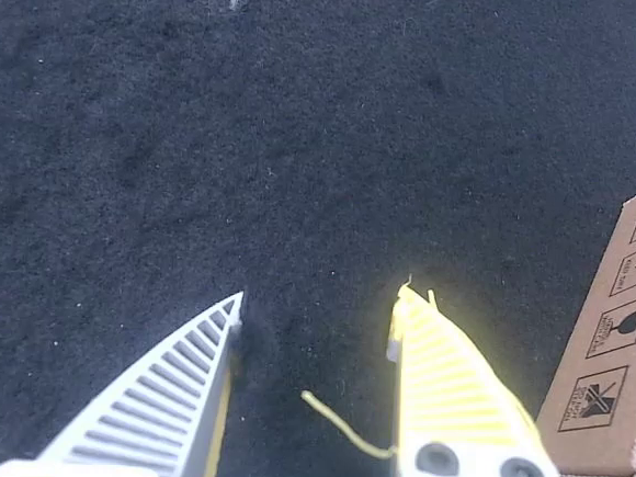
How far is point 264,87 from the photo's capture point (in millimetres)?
218

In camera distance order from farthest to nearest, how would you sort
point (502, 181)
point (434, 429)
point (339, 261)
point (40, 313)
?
1. point (502, 181)
2. point (339, 261)
3. point (40, 313)
4. point (434, 429)

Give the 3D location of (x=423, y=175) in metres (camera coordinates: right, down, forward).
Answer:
(0.046, -0.027, 0.219)

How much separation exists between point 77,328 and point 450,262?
0.139 meters

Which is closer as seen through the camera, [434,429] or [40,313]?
[434,429]

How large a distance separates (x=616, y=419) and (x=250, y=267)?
125 millimetres

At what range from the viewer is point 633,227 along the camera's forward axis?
0.214 metres

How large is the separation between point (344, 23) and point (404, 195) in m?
0.098

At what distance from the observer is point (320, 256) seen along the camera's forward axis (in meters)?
0.190

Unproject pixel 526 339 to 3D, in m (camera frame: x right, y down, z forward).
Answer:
(0.081, 0.039, 0.197)

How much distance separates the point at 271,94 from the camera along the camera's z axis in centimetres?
21.7

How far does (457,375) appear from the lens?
10.1 centimetres

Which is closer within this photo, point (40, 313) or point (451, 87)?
point (40, 313)

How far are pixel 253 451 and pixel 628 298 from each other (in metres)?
0.141

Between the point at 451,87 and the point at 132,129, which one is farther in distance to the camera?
the point at 451,87

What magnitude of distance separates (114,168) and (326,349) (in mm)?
102

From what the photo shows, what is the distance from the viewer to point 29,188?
17.2 cm

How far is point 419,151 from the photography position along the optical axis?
224mm

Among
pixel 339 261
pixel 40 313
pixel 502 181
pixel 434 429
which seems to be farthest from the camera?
pixel 502 181

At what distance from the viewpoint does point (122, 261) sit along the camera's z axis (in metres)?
0.170

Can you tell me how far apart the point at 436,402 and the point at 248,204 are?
11.6 cm

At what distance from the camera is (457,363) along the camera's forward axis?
0.343ft

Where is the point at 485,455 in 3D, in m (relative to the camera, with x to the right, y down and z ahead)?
(0.026, 0.034, 0.079)
